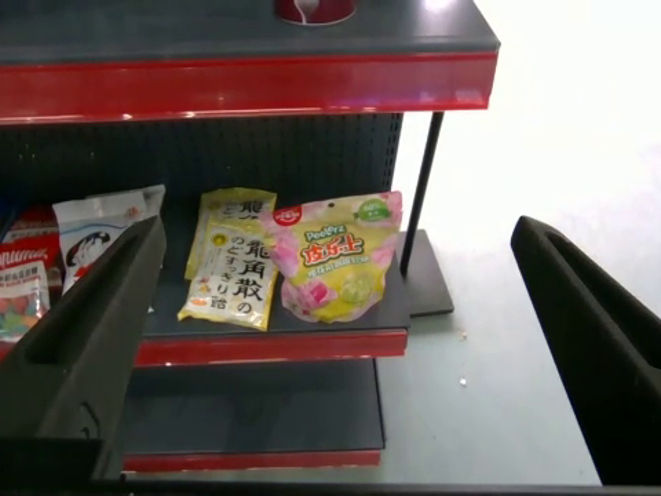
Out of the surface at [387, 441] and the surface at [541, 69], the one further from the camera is the surface at [541, 69].
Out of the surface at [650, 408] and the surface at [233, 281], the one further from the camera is the surface at [233, 281].
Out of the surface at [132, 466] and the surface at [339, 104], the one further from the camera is the surface at [132, 466].
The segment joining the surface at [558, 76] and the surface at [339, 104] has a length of 79.3 inches.
